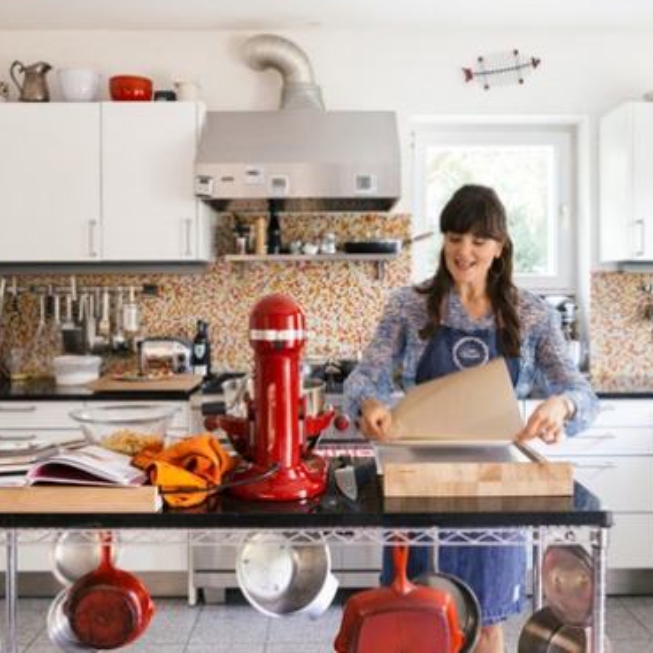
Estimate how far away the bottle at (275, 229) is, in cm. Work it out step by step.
Endpoints: (271, 199), (275, 254)
True size ≈ 27.2 cm
Size in the image = √((275 - 271)² + (254 - 199)²) = 55 px
Focal length ≈ 790 px
Depth = focal length · true size / size in the image = 790 · 27.2 / 55 = 390.7 cm
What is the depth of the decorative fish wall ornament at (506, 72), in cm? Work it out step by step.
Endpoints: (462, 75), (541, 63)
True size ≈ 40.2 cm
Size in the image = √((541 - 462)² + (75 - 63)²) = 80 px
Depth = focal length · true size / size in the image = 790 · 40.2 / 80 = 397.0 cm
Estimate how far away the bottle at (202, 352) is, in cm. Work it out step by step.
Endpoints: (202, 319), (202, 377)
True size ≈ 28.7 cm
Size in the image = 377 - 319 = 58 px
Depth = focal length · true size / size in the image = 790 · 28.7 / 58 = 390.9 cm
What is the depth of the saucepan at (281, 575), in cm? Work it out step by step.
Endpoints: (237, 582), (339, 582)
True size ≈ 19.7 cm
Size in the image = 339 - 237 = 102 px
Depth = focal length · true size / size in the image = 790 · 19.7 / 102 = 152.6 cm
